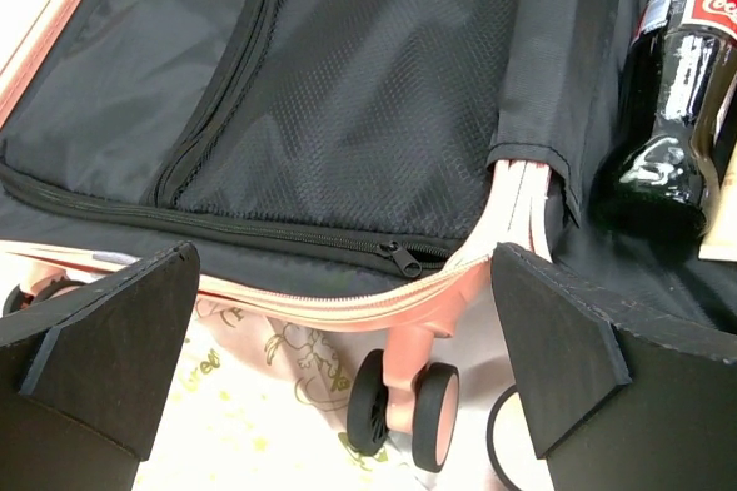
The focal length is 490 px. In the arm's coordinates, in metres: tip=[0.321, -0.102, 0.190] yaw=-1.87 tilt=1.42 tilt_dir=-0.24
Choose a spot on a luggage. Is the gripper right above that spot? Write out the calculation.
Luggage: at (295, 84)
Going straight down, the gripper lands at: (398, 307)
Gap right in the image ≈ -0.071 m
Gap up in the image ≈ 0.165 m
Image right, in the arm's axes = (cos(yaw), sin(yaw)) = (cos(-1.87), sin(-1.87)) = (-0.295, -0.956)
Image up, in the arm's axes = (-sin(yaw), cos(yaw)) = (0.956, -0.295)
Move = gap right × image right + gap up × image up = -0.071 × (-0.295, -0.956) + 0.165 × (0.956, -0.295) = (0.179, 0.019) m
Target = tip + move = (0.321, -0.102) + (0.179, 0.019) = (0.500, -0.083) m
Length of the move = √(0.179² + 0.019²) = 0.180 m
Lined up (within 0.02 m)? 0.180 ≥ 0.02, so no
